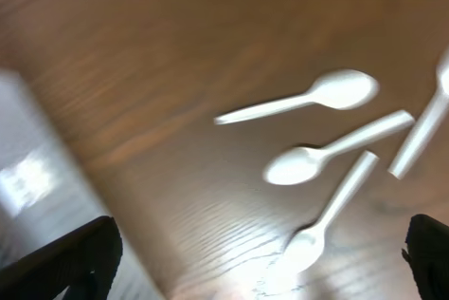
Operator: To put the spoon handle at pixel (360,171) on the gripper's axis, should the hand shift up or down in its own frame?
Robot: Move the gripper down.
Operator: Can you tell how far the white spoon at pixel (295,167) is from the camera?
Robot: Maybe 343 mm.
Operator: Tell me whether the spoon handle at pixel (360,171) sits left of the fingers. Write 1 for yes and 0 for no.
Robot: 0
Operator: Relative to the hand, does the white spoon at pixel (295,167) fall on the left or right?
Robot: From what I can see, right.
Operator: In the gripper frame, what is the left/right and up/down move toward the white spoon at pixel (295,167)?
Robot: Shift 40 mm to the right and 111 mm down.
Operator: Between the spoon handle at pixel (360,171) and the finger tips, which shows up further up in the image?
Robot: In the image, the spoon handle at pixel (360,171) appears further up.
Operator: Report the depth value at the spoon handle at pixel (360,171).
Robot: 344 mm from the camera.
